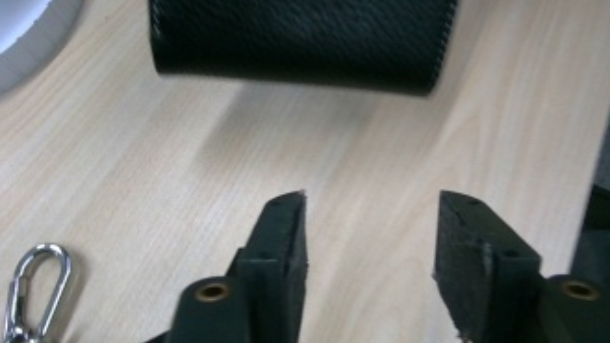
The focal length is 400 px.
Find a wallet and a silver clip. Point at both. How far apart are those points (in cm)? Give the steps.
Wallet: at (329, 28), depth ≈ 13.2 cm
Silver clip: at (25, 340), depth ≈ 14.0 cm
Gap in the image plane ≈ 15.1 cm
Depth gap = 14.0 - 13.2 = 0.8 cm
Distance = sqrt(gap in the image plane^2 + depth gap^2) = sqrt(15.1^2 + 0.8^2) = 15.1 cm
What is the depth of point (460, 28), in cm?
21.8
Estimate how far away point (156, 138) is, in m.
0.175
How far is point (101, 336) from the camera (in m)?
0.146
